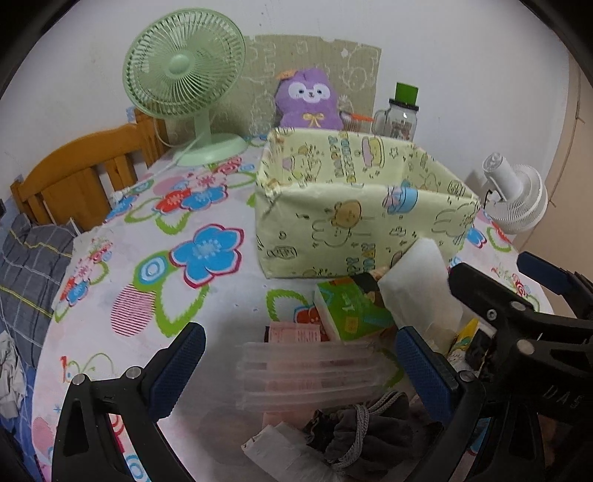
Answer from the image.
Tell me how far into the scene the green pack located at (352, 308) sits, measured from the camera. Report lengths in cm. I'd estimate 16.4cm.
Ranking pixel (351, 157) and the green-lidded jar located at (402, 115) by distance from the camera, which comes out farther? The green-lidded jar located at (402, 115) is the farther one.
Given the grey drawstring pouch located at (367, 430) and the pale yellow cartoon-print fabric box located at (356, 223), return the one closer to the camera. The grey drawstring pouch is nearer the lens.
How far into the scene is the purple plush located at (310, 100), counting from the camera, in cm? Roughly 39.4cm.
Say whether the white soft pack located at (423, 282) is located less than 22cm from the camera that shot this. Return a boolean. true
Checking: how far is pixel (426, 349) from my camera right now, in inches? 3.2in, roughly.
